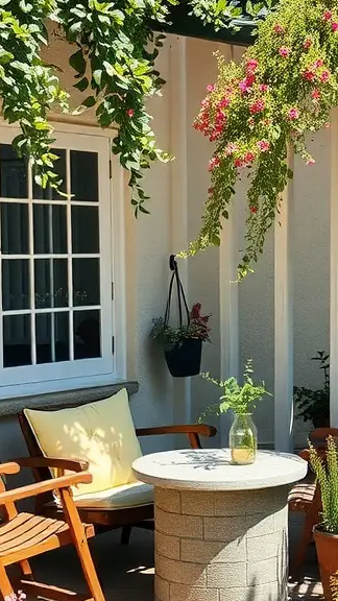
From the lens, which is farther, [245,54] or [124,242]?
[124,242]

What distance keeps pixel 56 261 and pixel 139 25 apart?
70.3 inches

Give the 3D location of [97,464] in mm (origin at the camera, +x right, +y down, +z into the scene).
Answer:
(-394, 902, 5758)

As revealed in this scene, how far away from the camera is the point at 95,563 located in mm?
6040

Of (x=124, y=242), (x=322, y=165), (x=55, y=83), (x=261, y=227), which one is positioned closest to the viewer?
(x=55, y=83)

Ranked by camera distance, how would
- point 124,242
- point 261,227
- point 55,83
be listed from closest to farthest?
point 55,83 < point 261,227 < point 124,242

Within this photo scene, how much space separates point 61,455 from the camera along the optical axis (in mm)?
5608

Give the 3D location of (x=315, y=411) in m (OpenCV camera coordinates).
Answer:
(1.13, 0.85, 8.03)

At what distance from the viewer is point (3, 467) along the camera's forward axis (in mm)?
5050

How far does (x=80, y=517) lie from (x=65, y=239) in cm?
199

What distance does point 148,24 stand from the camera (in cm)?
568

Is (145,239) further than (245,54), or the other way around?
(145,239)

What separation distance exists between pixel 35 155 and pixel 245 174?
12.1 ft

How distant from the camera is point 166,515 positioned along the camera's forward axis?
482 cm

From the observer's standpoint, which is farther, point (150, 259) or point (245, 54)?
point (150, 259)

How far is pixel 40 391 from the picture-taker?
6395mm

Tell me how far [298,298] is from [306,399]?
3.27 feet

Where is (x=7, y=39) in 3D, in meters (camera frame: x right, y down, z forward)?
(-0.67, -1.09, 4.56)

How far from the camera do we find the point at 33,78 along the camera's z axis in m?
4.64

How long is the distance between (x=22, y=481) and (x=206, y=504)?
1.75 metres

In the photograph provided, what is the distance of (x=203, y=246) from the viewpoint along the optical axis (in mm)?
5875

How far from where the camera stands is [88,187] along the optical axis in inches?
270

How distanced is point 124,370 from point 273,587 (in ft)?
8.26
